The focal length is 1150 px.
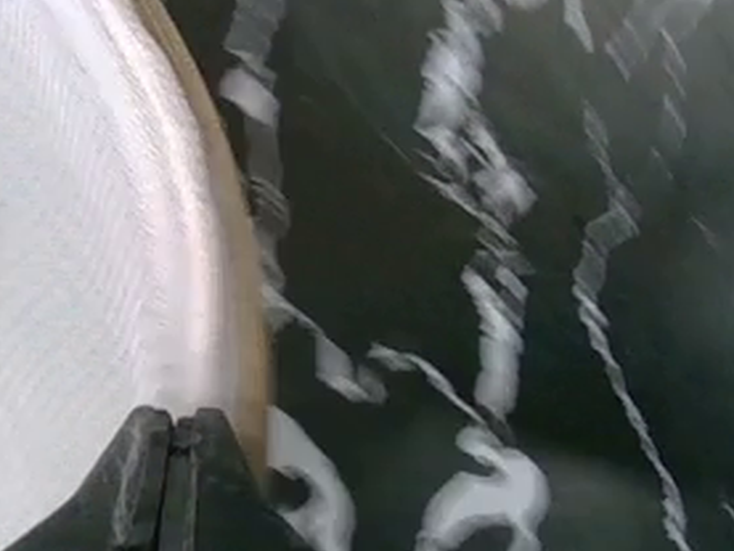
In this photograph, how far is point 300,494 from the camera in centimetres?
23.9

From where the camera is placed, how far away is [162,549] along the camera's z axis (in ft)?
0.307

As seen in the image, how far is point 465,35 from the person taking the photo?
0.702ft

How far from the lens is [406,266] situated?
0.224 m

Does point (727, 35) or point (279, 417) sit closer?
point (727, 35)

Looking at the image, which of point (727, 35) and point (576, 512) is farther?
point (576, 512)

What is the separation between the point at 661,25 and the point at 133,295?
0.101m

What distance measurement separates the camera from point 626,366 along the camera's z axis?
0.707 ft

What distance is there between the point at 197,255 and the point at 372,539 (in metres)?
0.093

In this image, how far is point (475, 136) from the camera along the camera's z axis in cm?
21.6

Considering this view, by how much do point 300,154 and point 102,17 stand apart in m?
0.059

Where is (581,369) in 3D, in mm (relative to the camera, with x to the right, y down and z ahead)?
(39, 17, 218)

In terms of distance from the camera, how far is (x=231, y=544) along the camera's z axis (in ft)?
0.308

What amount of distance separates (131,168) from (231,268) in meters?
0.025

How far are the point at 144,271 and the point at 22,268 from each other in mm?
36

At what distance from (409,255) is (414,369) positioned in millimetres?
22

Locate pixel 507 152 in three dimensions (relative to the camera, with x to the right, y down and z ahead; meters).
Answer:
(0.025, -0.022, 0.215)

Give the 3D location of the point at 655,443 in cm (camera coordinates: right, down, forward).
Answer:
(5.2, 3.1, 21.6)

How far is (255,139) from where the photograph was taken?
9.00 inches

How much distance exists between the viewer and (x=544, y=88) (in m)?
0.212
